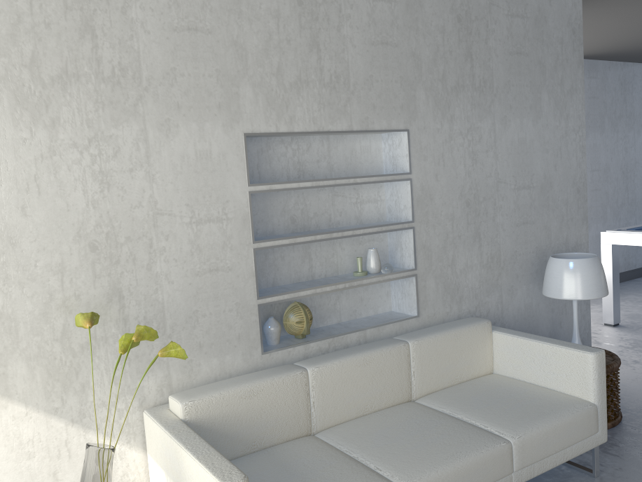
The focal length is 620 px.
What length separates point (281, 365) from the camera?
286 cm

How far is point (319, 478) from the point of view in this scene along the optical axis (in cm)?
225

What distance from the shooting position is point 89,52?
7.69 feet

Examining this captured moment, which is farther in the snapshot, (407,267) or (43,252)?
(407,267)

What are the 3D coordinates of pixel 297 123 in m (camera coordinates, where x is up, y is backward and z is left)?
(0.54, -2.84, 0.11)

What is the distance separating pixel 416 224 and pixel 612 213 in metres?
4.63

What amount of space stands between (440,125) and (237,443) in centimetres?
190

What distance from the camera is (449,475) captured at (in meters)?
2.29

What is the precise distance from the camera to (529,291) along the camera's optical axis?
376cm

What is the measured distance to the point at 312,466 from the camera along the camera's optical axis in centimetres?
235

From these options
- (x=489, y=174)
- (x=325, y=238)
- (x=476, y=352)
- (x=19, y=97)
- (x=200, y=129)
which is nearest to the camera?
(x=19, y=97)

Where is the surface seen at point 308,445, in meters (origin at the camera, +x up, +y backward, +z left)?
(-0.83, -2.54, 0.05)

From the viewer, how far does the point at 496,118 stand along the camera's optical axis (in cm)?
353

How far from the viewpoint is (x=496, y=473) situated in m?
2.43

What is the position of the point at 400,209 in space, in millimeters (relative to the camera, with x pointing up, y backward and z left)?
(170, -3303, -422)

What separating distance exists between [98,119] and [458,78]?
1921 mm

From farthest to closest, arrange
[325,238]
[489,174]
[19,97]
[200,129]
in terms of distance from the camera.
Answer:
[489,174] > [325,238] > [200,129] > [19,97]

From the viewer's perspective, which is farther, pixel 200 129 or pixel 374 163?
pixel 374 163

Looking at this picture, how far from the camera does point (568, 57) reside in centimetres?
385

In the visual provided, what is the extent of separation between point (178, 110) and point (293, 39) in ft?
2.13

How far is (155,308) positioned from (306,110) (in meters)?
1.11

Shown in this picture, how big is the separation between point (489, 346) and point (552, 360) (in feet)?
1.20

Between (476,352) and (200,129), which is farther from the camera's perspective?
(476,352)
